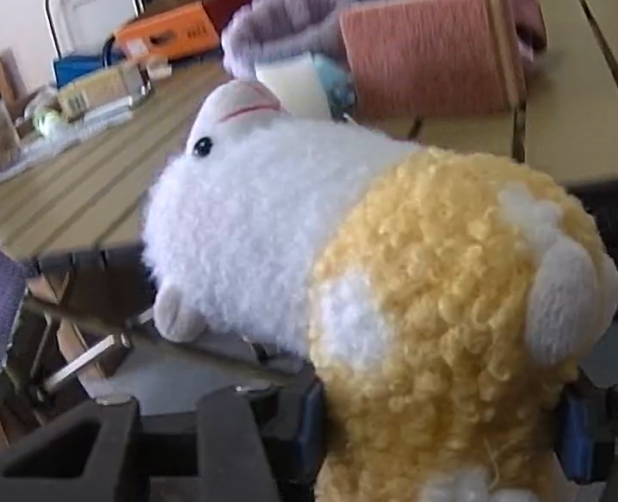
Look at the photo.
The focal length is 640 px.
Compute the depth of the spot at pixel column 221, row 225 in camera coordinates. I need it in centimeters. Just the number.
12.7
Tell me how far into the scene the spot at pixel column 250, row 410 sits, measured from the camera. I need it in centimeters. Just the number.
9.4
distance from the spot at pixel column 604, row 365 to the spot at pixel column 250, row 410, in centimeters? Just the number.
81.4
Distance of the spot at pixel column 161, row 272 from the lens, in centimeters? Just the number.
14.2
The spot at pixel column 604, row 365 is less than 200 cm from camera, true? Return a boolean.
true
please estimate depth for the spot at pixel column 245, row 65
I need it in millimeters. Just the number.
406
